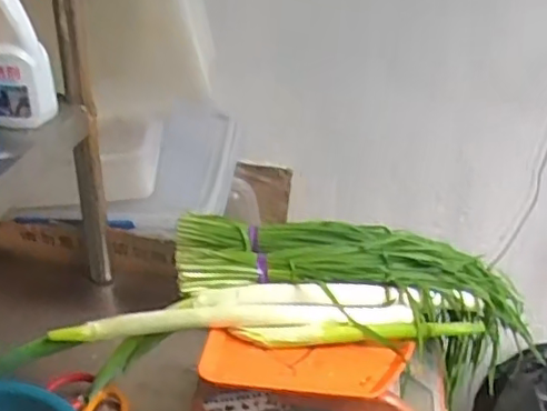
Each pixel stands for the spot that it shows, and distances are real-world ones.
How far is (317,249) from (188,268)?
0.162 m

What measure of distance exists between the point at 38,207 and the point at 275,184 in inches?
17.52

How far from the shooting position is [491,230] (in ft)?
4.216

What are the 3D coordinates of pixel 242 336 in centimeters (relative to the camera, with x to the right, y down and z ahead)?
(-3.4, 14.6, 73.5)

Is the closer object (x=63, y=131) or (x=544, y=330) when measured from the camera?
(x=63, y=131)

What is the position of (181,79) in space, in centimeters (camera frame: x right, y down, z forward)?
(-14.4, -19.8, 107.0)

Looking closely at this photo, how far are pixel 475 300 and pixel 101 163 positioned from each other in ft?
1.735

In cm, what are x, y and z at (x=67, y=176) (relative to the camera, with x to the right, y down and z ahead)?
(-27.8, -3.9, 90.8)

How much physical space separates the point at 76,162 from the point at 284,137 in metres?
0.387

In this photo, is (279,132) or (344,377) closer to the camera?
(344,377)

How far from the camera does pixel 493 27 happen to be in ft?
3.242

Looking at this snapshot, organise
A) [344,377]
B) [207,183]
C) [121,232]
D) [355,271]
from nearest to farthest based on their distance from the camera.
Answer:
[344,377] < [355,271] < [121,232] < [207,183]

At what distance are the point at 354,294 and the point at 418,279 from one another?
8.7cm

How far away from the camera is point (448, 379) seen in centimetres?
83.0

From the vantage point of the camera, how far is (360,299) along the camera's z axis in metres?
0.764

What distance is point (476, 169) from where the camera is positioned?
3.881 ft

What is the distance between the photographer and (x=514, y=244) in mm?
1210

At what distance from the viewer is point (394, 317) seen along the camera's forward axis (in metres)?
0.756

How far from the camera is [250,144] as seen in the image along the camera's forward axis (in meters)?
1.186

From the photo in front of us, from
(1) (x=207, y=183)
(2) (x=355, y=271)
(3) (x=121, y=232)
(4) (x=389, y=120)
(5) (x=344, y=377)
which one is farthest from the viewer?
(1) (x=207, y=183)

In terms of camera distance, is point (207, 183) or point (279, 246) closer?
point (279, 246)

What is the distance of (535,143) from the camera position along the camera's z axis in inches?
46.02

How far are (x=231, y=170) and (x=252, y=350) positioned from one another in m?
0.561
